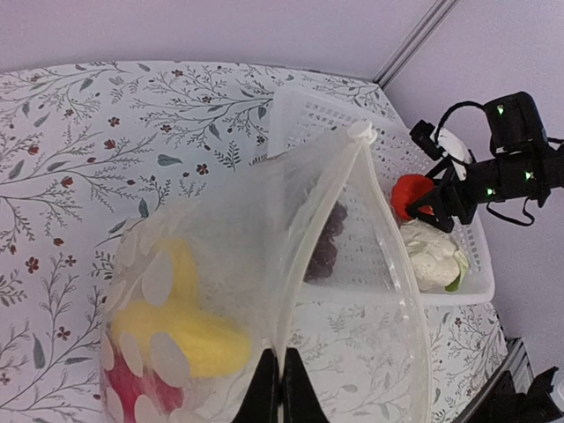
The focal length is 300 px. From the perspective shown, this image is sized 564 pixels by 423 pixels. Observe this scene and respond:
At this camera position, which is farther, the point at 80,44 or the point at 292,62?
the point at 292,62

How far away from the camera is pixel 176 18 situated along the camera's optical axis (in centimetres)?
39.3

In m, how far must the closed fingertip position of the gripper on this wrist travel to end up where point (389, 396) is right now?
0.313

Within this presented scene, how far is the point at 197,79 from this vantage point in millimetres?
445

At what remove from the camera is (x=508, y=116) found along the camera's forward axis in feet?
0.866

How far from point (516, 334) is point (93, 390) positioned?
767 mm

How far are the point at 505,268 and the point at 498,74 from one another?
0.407 m

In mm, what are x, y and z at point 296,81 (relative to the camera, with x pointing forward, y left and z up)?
(546, -33, 244)

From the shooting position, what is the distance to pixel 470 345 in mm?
414

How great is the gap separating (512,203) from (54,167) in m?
0.768

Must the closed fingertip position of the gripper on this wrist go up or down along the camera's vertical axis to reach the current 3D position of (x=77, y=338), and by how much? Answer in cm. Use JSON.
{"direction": "down", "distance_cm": 7.4}

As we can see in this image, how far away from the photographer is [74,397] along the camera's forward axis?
197mm

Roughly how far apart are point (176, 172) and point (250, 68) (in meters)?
0.274

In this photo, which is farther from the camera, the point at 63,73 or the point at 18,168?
the point at 63,73

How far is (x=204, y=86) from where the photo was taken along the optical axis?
17.44 inches

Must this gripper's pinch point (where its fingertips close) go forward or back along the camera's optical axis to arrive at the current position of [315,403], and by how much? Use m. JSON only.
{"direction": "back", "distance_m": 0.031}

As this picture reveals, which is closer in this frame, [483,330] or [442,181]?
[442,181]

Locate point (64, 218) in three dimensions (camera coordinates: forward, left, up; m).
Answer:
(0.271, 0.234, -0.012)

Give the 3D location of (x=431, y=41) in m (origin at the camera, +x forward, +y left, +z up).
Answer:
(0.584, -0.365, 0.398)

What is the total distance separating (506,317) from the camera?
0.508 m

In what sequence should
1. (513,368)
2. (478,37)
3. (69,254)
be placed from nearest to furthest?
(69,254), (513,368), (478,37)

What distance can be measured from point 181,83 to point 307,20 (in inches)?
10.47

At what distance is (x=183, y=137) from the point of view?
38.2 cm

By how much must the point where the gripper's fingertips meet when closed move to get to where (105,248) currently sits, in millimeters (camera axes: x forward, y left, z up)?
(185, 183, 9)

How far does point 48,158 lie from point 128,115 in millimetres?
125

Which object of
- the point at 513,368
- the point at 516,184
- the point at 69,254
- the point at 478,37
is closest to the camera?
the point at 69,254

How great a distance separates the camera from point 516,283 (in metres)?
0.487
